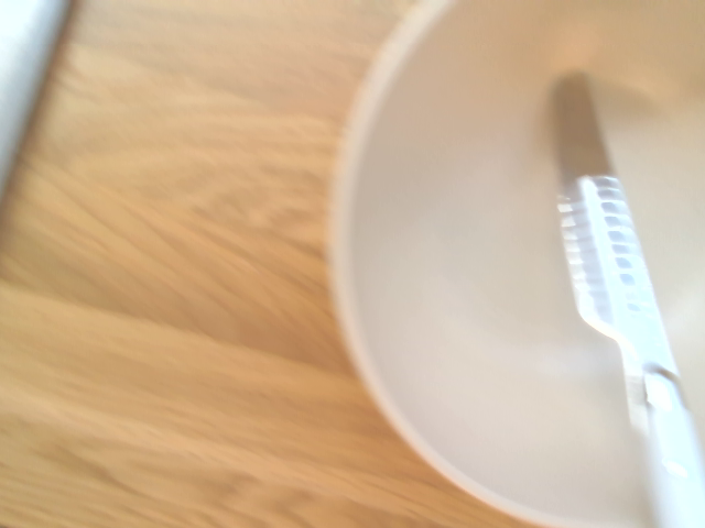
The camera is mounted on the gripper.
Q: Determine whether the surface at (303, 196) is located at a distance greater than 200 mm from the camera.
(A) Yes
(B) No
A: A
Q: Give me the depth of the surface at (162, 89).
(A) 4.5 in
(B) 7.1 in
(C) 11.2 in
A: C
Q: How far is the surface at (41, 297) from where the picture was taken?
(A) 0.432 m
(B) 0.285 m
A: B
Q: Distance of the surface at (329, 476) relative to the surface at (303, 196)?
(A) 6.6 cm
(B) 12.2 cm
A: B
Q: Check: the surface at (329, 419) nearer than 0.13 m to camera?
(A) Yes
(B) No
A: B
